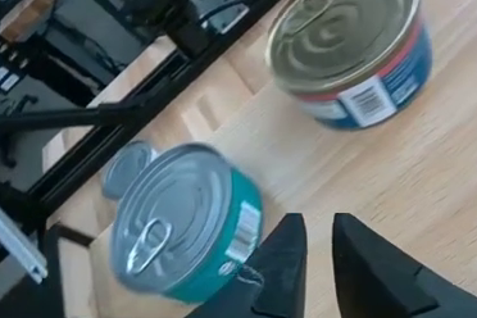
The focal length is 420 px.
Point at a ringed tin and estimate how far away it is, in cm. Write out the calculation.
Position in the image: (349, 42)
Edge pixels: (267, 60), (426, 32)
Size in the image = √((426 - 267)² + (60 - 32)²) = 161 px
Real size ≈ 8.3 cm
Distance from the camera = focal length · real size / size in the image = 420 · 8.3 / 161 = 21.7 cm
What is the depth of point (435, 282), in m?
0.069
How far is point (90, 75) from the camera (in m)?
1.626
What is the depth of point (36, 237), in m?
0.620
